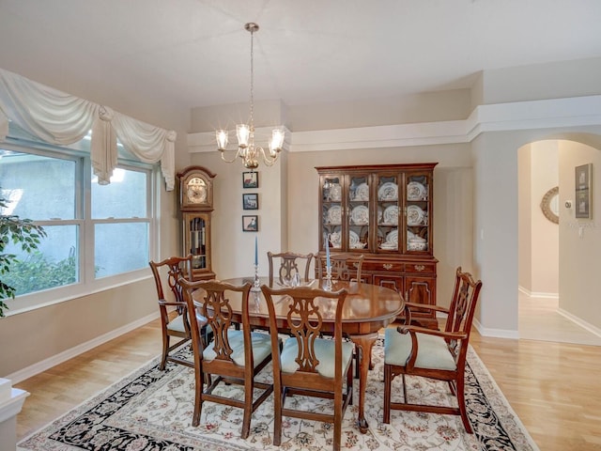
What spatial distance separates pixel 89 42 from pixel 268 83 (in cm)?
184

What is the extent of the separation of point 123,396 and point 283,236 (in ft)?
8.88

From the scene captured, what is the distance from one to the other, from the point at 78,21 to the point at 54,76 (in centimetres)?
57

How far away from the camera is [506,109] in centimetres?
364

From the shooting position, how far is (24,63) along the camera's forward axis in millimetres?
2723

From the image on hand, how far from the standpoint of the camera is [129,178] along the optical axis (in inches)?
161

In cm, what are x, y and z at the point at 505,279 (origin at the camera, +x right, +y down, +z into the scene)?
(231, 61, 371)

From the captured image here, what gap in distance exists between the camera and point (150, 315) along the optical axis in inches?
168

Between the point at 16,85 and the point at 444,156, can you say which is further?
the point at 444,156

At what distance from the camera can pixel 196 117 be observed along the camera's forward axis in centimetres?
492

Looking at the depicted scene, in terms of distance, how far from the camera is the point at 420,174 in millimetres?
4105

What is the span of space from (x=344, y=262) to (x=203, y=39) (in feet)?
8.20

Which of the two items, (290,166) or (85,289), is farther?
(290,166)

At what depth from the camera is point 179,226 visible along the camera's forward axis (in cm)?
476

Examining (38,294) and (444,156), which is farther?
(444,156)

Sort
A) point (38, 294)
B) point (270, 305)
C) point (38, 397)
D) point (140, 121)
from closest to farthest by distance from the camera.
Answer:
point (270, 305)
point (38, 397)
point (38, 294)
point (140, 121)

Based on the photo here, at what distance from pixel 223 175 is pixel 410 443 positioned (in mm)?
3905

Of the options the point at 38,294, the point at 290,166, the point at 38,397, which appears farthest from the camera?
the point at 290,166

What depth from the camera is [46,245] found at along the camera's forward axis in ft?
10.2

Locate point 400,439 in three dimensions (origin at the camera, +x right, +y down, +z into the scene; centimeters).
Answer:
(61, 131, 201)

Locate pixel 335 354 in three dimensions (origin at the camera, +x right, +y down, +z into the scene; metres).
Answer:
(0.20, 0.72, 1.84)

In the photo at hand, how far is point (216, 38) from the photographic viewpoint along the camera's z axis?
3.02 metres

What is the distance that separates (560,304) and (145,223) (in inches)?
227
